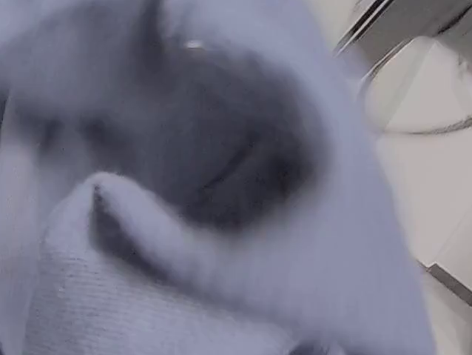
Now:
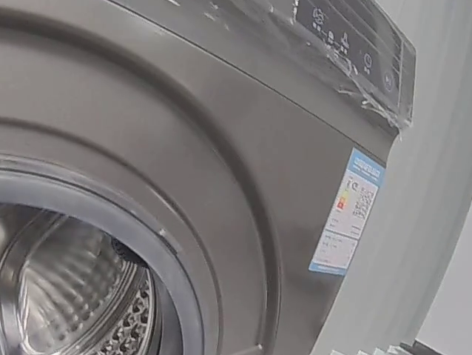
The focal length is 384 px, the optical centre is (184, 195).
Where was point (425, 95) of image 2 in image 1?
out of view
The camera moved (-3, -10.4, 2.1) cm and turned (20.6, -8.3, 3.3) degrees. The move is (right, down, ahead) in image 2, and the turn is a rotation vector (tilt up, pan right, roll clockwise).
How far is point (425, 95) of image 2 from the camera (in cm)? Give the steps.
Same point in image 1: out of view, so can't triangulate
Depth by eye ≈ 140.2 cm
